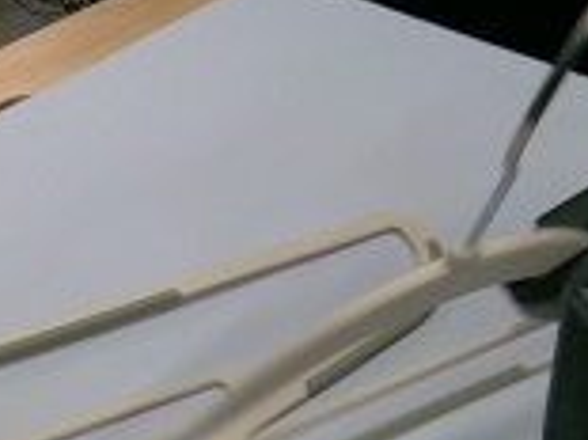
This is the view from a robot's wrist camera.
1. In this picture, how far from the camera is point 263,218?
43.4 cm
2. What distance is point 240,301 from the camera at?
38.6 cm
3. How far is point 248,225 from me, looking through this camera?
42.8 cm
